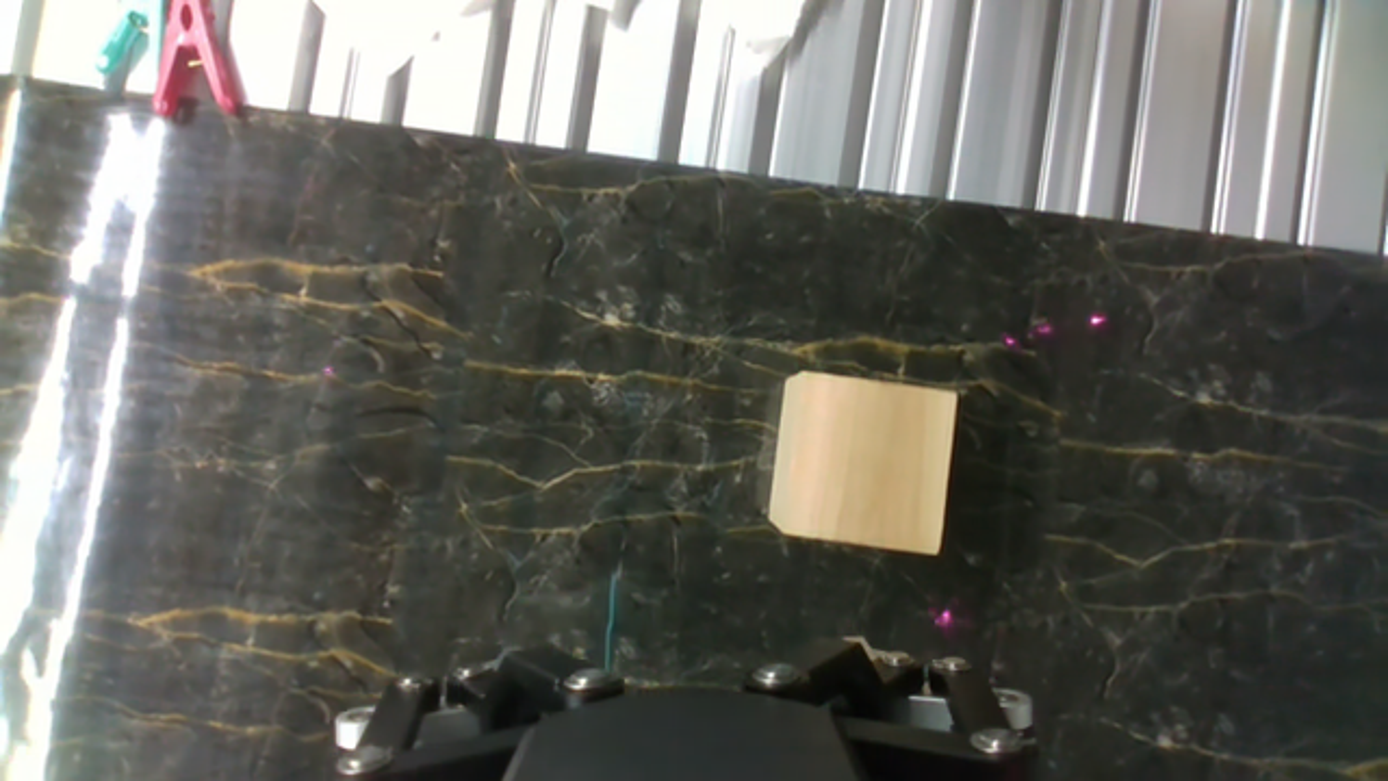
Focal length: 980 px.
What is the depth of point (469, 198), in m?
0.422
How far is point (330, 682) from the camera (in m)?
0.410
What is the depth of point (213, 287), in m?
0.417
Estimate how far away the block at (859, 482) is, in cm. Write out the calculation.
True span ≈ 6.1 cm
Edges: (851, 543), (873, 380)
Span in pixels = √((873 - 851)² + (543 - 380)²) = 164 px
Distance from the camera = focal length · true span / span in pixels = 980 · 6.1 / 164 = 36.5 cm
